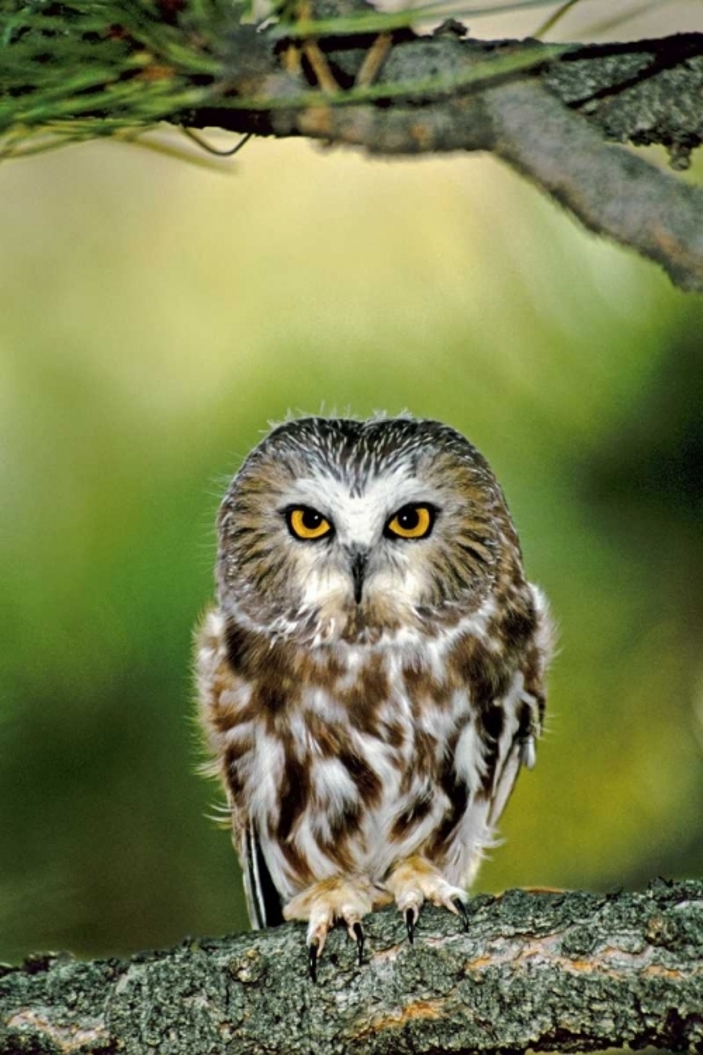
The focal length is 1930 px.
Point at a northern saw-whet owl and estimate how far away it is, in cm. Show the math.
Location: (366, 670)
Opposite edges: (362, 953), (378, 421)
Size in the image = sqrt((378 - 362)**2 + (953 - 421)**2) = 532 px
Physical size ~ 14.5 cm
Depth = focal length * physical size / size in the image = 1930 * 14.5 / 532 = 52.6 cm
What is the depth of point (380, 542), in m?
0.512
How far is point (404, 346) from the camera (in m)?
0.511
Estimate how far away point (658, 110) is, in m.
0.395
